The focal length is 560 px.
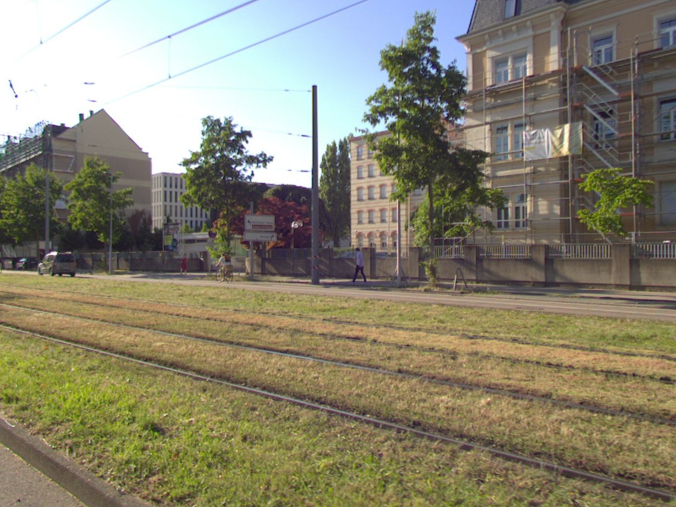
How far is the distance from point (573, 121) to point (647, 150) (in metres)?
4.38

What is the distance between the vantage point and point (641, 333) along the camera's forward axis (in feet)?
31.1

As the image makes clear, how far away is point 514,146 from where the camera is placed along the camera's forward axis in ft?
115

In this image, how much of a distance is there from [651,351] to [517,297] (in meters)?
14.1

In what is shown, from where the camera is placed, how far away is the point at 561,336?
902cm

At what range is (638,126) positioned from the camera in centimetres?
3085

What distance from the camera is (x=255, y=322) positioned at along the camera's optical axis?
10463 mm

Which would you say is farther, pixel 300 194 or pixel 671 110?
pixel 300 194

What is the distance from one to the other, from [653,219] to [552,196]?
5.20 meters

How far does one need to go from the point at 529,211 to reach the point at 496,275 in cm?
1402

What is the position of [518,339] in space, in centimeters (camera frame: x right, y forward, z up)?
(266, 849, -124)

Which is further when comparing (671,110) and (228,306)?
(671,110)

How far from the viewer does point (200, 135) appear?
118 ft

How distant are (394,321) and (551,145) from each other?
24.5 metres

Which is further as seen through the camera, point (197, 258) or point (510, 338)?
point (197, 258)

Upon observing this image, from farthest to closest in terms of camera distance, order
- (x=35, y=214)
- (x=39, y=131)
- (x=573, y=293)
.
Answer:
(x=39, y=131)
(x=35, y=214)
(x=573, y=293)

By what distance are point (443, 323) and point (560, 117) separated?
26086 millimetres

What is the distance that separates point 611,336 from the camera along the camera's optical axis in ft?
30.0

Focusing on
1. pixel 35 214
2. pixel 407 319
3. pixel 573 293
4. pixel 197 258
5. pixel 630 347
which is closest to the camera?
pixel 630 347

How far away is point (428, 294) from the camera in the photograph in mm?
23504

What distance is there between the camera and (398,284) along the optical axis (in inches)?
1151

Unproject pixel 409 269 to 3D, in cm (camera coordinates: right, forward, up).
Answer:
(380, 3028, -85)

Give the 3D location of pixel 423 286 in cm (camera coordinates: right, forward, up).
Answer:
(378, 2521, -142)
